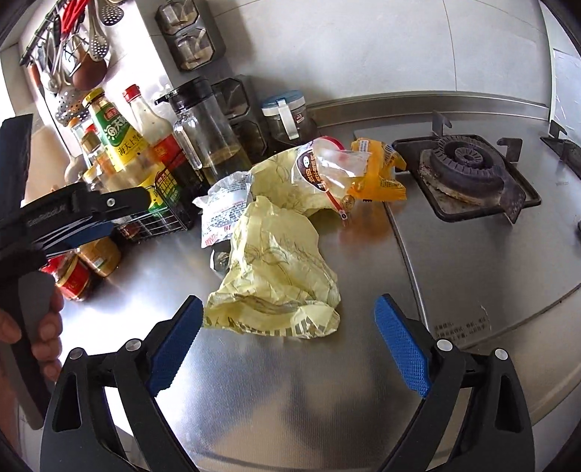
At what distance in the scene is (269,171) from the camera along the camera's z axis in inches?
10.84

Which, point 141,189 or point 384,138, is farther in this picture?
point 384,138

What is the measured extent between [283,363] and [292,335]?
28 millimetres

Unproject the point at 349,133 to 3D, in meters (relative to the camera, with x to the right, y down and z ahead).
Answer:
(0.118, -0.204, 0.414)

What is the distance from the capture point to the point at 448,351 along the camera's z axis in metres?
0.06

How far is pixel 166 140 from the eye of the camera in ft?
1.03

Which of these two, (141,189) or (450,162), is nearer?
(141,189)

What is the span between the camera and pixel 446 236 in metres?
0.19

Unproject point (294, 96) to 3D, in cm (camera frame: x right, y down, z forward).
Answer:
(0.9, -24.8, 35.6)

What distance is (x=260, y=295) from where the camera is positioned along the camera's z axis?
0.560ft

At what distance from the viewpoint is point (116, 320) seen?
0.821 ft

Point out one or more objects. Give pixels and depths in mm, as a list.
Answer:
- orange packet (381,170): 221 mm
- burner (467,170): 208 mm

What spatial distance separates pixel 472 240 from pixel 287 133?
1.078 feet

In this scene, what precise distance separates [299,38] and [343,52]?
96 millimetres

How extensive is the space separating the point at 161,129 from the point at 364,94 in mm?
420

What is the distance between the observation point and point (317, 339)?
0.18 m

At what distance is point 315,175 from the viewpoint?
22.8 cm

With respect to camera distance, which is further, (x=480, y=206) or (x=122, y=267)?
(x=122, y=267)
